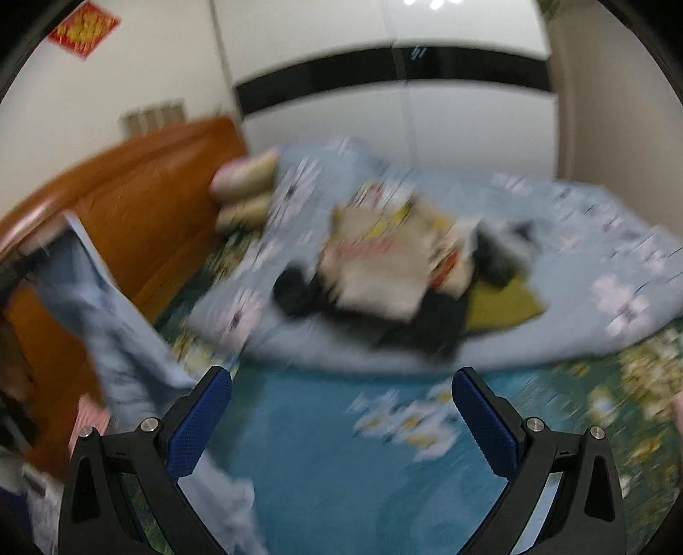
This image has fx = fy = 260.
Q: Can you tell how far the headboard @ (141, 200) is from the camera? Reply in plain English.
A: Seen from the camera, the headboard @ (141, 200) lies at a depth of 0.684 meters.
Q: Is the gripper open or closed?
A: It is open.
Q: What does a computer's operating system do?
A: It manages the computer's hardware and lets other programs run on it.
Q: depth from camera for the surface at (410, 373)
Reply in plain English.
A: From where the picture was taken, the surface at (410, 373) is about 0.435 meters away.
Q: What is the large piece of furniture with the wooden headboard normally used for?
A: Sleeping or resting on.
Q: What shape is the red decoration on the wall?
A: It looks like a square turned to stand on one corner, like a diamond.
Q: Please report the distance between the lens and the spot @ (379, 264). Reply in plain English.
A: In camera coordinates, the spot @ (379, 264) has a depth of 0.419 meters.
